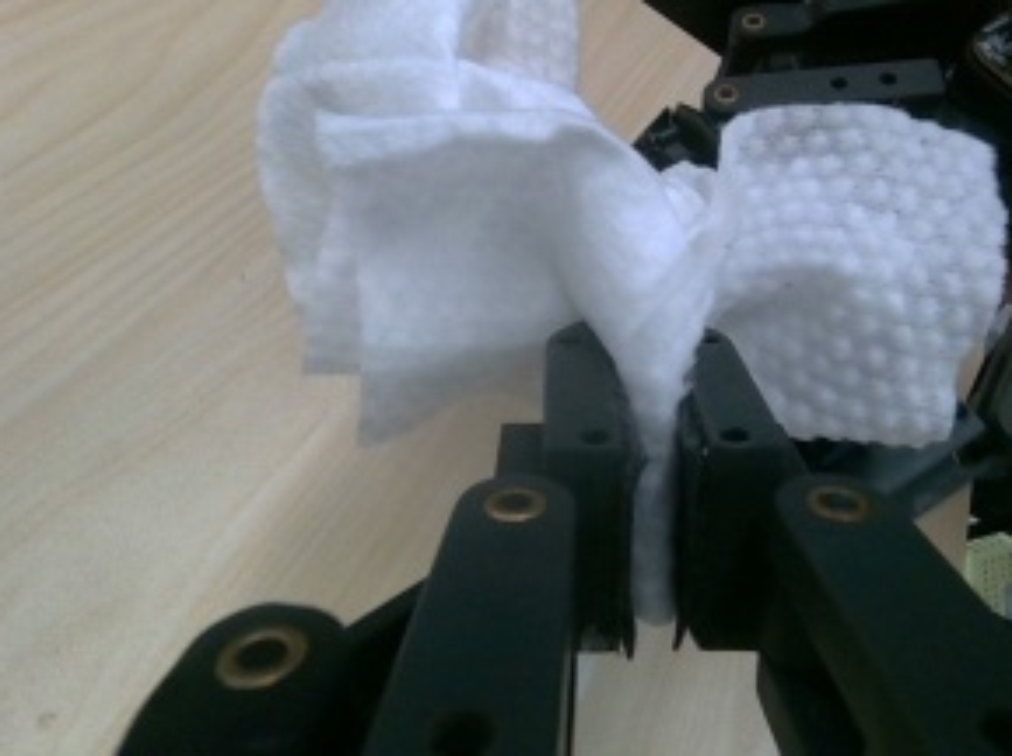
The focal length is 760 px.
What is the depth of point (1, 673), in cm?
16.7
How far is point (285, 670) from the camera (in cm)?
5.5
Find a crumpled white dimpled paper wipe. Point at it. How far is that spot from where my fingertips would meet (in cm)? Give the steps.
Where the fingertips would meet: pixel (625, 386), depth ≈ 11.4 cm
Crumpled white dimpled paper wipe: pixel (520, 215), depth ≈ 9.9 cm
Ahead = object depth - fingertip depth = 9.9 - 11.4 = -1.5 cm
Right of the fingertips ≈ -1.5 cm
Down from the fingertips ≈ -2.3 cm
Distance = sqrt(ahead^2 + right^2 + down^2) = sqrt((-1.5)^2 + (-1.5)^2 + (-2.3)^2) = 3.1 cm
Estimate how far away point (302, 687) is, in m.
0.053
